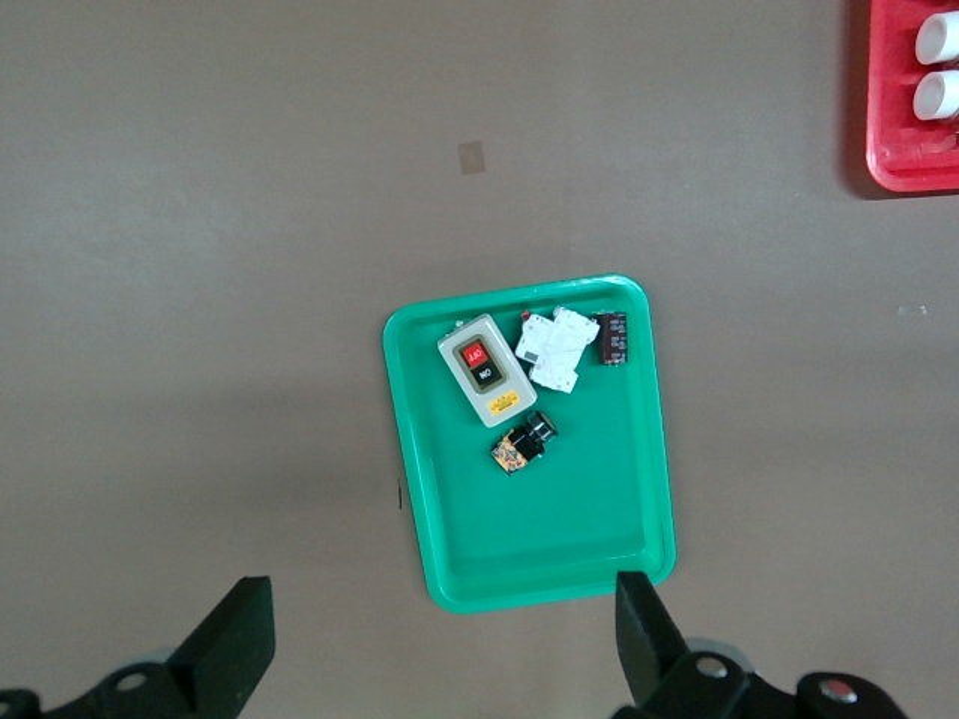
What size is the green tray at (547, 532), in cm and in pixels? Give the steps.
Real size ~ 32.9 cm
Edge pixels: (510, 290), (557, 599)
Apparent size = sqrt((557 - 510)**2 + (599 - 290)**2) = 313 px
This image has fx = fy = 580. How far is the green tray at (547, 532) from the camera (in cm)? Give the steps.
Depth = focal length * real size / apparent size = 580 * 32.9 / 313 = 61.0 cm
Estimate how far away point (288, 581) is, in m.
0.635
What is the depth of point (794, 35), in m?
0.538
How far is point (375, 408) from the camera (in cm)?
60.1
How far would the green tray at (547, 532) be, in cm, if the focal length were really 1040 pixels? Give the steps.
Depth = focal length * real size / apparent size = 1040 * 32.9 / 313 = 109.3 cm
